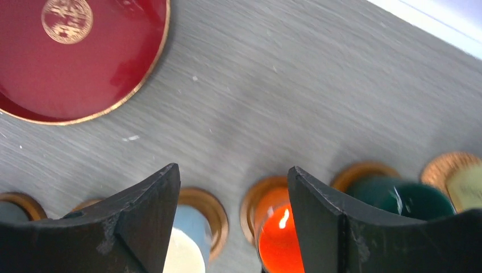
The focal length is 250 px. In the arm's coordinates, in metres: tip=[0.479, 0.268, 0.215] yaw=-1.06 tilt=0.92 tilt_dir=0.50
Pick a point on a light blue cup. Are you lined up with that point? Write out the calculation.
Light blue cup: at (191, 222)
Spot straight below the gripper: (234, 159)
Gap right in the picture ~ -0.046 m
Gap up in the picture ~ -0.065 m
Picture right, in the arm's axes = (cos(yaw), sin(yaw)) = (cos(-1.06), sin(-1.06)) = (0.489, -0.872)
Picture up, in the arm's axes = (-sin(yaw), cos(yaw)) = (0.872, 0.489)
Move = gap right * picture right + gap up * picture up = -0.046 * (0.489, -0.872) + (-0.065) * (0.872, 0.489) = (-0.079, 0.008) m
Goal = tip + move = (0.479, 0.268) + (-0.079, 0.008) = (0.400, 0.276) m
Length of the move = sqrt((-0.079)**2 + 0.008**2) = 0.079 m
Lined up (within 0.02 m)? 0.079 >= 0.02, so no
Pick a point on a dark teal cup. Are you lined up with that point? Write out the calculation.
Dark teal cup: at (401, 196)
Spot straight below the gripper: (234, 159)
Gap right in the picture ~ 0.182 m
Gap up in the picture ~ -0.039 m
Picture right, in the arm's axes = (cos(yaw), sin(yaw)) = (cos(-1.06), sin(-1.06)) = (0.489, -0.872)
Picture up, in the arm's axes = (-sin(yaw), cos(yaw)) = (0.872, 0.489)
Move = gap right * picture right + gap up * picture up = 0.182 * (0.489, -0.872) + (-0.039) * (0.872, 0.489) = (0.055, -0.178) m
Goal = tip + move = (0.479, 0.268) + (0.055, -0.178) = (0.534, 0.090) m
Length of the move = sqrt(0.055**2 + (-0.178)**2) = 0.186 m
Lined up (within 0.02 m)? 0.186 >= 0.02, so no
